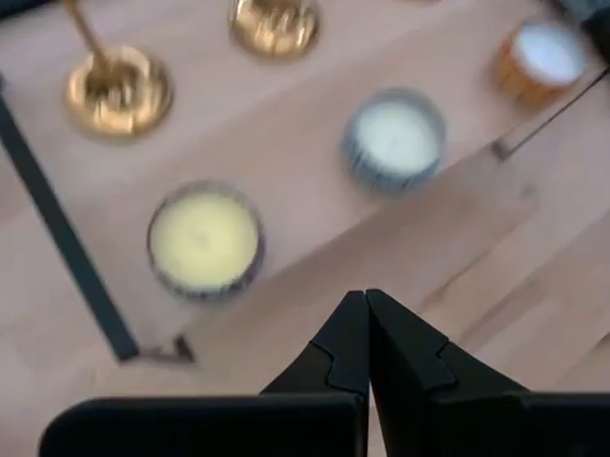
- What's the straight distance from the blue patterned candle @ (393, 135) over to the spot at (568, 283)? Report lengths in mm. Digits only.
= 309
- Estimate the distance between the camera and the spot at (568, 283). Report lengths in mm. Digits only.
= 426
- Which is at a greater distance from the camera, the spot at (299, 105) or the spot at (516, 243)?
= spot at (516, 243)
